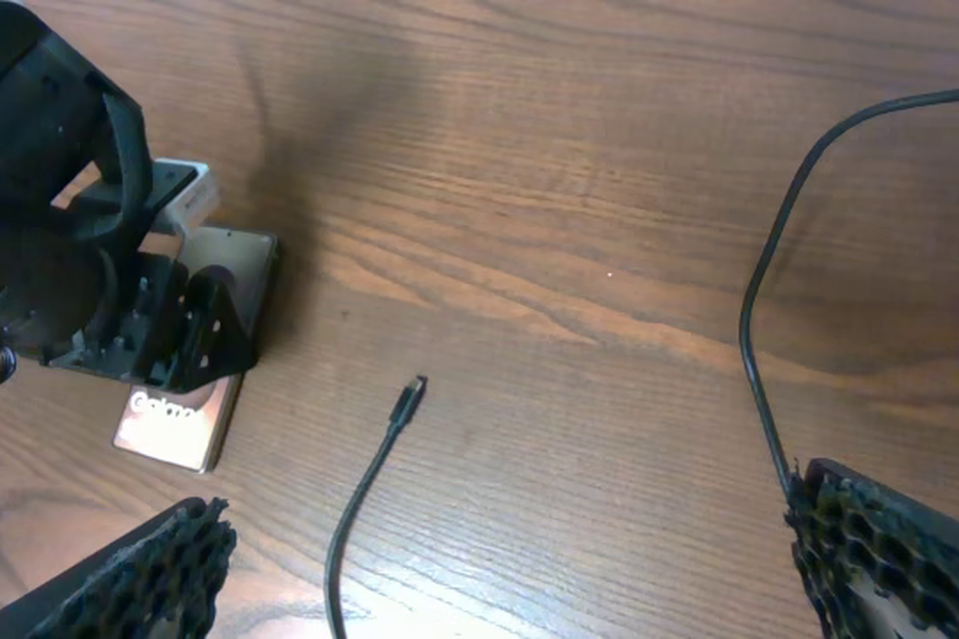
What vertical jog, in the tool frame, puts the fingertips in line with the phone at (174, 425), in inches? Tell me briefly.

The gripper should go 5.6 inches down.

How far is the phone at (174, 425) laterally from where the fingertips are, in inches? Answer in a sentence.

Relative to the jaws, the side-to-side position of the phone at (174, 425) is 7.9 inches left.

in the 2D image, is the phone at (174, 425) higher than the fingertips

Yes.

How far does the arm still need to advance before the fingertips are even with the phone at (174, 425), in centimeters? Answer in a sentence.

For the fingertips to be even with the phone at (174, 425), the arm must advance 23.0 centimeters.

